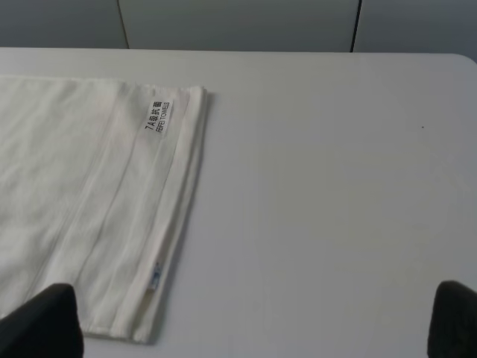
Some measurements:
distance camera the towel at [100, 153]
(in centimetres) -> Roughly 51.4 centimetres.
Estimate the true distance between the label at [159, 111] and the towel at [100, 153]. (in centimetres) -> 9.3 centimetres or so.
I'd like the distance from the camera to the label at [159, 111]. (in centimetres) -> 56.1 centimetres.
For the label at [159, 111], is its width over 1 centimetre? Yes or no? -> yes
